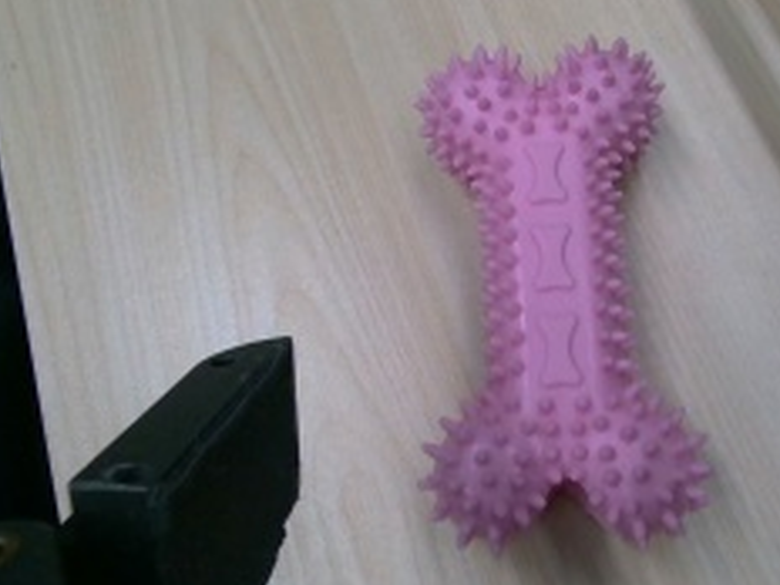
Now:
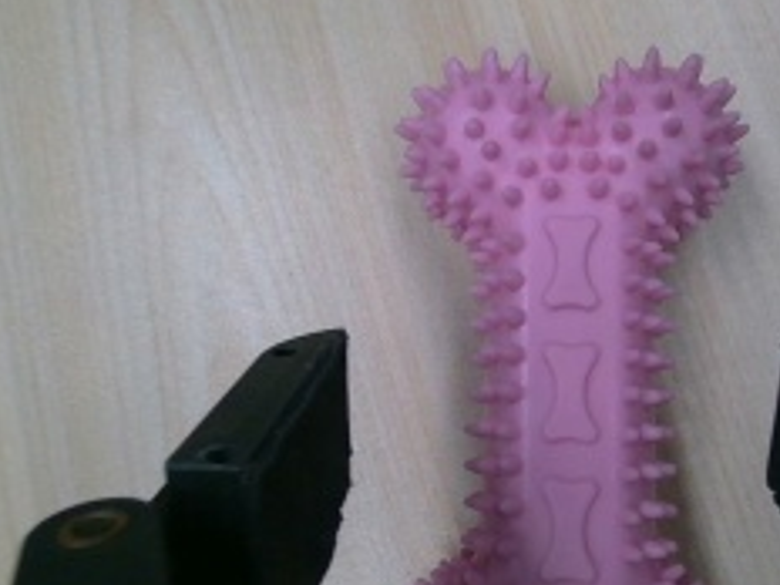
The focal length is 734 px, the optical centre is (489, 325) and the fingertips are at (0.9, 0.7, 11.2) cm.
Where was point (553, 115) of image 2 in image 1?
[525, 84]
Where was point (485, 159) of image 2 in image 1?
[480, 111]
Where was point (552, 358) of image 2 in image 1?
[537, 235]
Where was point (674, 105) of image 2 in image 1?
[608, 67]
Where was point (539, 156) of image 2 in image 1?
[518, 107]
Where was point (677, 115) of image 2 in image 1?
[611, 74]
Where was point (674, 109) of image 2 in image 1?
[608, 69]
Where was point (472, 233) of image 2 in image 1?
[473, 166]
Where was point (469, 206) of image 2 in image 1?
[470, 146]
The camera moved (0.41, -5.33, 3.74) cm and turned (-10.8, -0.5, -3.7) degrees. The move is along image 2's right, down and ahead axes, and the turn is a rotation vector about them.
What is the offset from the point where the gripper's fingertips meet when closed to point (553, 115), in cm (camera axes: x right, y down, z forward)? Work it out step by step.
In image 1: (525, 84)
Lens distortion: small
Without the rotation = (525, 84) rotated by (10.8, 0.5, 3.7) degrees = (556, -78)
Shift in y = -78 - 115 = -193 px
Pixels from centre = -78 - 325 = -403 px
Depth = (focal length * move down - pixels from centre * move ahead) / shift = (734 * (-5.33) - (-403) * 3.74) / (-193) = (-3912.22 - (-1507.22)) / (-193) = -2405 / (-193) = 12.5 cm
Right of the camera = (x - centre x) * depth / focal length = (553 - 489) * 12.5 / 734 = 1.1 cm
Down from the camera = (y - centre y) * depth / focal length = (115 - 325) * 12.5 / 734 = -3.6 cm
From the fingertips = (right, down, depth) - fingertips = (1.1, -3.6, 12.5) - (0.9, 0.7, 11.2) = (0.2, -4.3, 1.3) cm
Is that point where the fingertips would close? no
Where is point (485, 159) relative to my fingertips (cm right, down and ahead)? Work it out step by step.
In image 1: (480, 111)
Lens distortion: small
Without the rotation = (480, 111) rotated by (10.8, 0.5, 3.7) degrees = (506, -50)
Shift in y = -50 - 159 = -209 px
Pixels from centre = -50 - 325 = -375 px
Depth = (focal length * move down - pixels from centre * move ahead) / shift = (734 * (-5.33) - (-375) * 3.74) / (-209) = (-3912.22 - (-1402.5)) / (-209) = -2509.72 / (-209) = 12.0 cm
Right of the camera = (x - centre x) * depth / focal length = (485 - 489) * 12.0 / 734 = -0.1 cm
Down from the camera = (y - centre y) * depth / focal length = (159 - 325) * 12.0 / 734 = -2.7 cm
From the fingertips = (right, down, depth) - fingertips = (-0.1, -2.7, 12.0) - (0.9, 0.7, 11.2) = (-1.0, -3.4, 0.8) cm
Is that point where the fingertips would close? no
